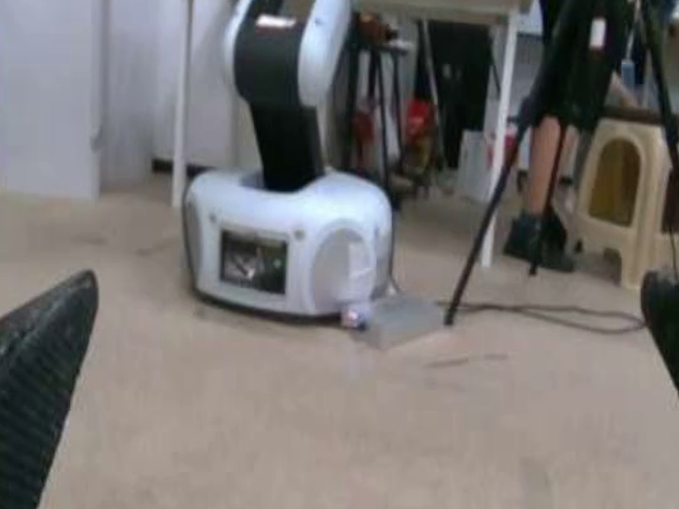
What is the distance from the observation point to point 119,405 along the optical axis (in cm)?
102.9

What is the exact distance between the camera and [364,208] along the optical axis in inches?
58.06

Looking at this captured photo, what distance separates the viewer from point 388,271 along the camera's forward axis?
1580mm

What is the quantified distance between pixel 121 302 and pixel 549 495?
37.36 inches

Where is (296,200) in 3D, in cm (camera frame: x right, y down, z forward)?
(-9.8, -8.9, 140.4)

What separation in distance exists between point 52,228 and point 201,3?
37.64 inches

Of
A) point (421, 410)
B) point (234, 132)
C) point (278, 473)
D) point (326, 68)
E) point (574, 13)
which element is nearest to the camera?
point (278, 473)

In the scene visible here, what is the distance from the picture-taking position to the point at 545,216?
6.739ft

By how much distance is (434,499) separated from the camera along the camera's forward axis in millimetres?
912

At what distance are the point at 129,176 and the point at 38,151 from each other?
0.375 meters

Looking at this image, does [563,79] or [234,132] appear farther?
[234,132]

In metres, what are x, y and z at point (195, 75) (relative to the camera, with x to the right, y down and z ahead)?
(-0.570, -0.528, 2.462)

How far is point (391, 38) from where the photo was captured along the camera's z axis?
281.9 centimetres

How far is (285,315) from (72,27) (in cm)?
112.9

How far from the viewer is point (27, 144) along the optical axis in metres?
2.064

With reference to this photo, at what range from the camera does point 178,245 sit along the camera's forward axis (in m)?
1.802

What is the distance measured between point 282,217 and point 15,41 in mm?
1197

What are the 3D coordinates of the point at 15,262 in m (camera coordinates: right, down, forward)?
(-0.818, 0.015, 1.542)

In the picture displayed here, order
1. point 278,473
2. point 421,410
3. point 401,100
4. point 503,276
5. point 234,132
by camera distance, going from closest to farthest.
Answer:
1. point 278,473
2. point 421,410
3. point 503,276
4. point 234,132
5. point 401,100

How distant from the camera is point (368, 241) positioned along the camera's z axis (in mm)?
1463

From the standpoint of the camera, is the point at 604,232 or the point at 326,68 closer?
the point at 326,68

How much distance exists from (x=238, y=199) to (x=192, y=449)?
0.567 meters

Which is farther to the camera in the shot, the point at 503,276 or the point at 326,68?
the point at 503,276
